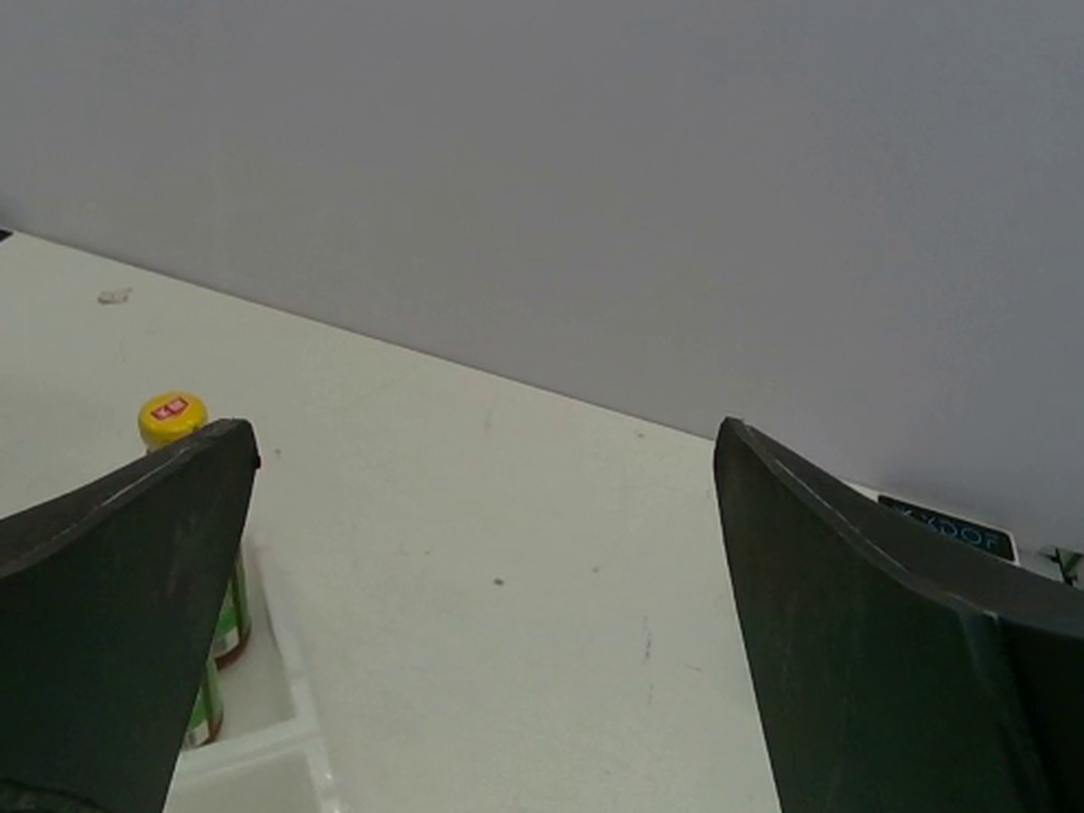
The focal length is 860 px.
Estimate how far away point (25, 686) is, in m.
0.083
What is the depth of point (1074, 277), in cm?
59.7
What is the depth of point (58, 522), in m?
0.097
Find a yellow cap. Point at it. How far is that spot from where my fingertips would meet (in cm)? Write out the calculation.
Where the fingertips would meet: pixel (480, 444), depth: about 14.9 cm
Yellow cap: pixel (169, 417), depth: about 42.7 cm
Forward = object depth - fingertip depth = 42.7 - 14.9 = 27.8 cm
Right of the fingertips: about -16.7 cm
Down from the fingertips: about 1.8 cm
Straight-line distance = sqrt(forward^2 + right^2 + down^2) = sqrt(27.8^2 + (-16.7)^2 + 1.8^2) = 32.5 cm
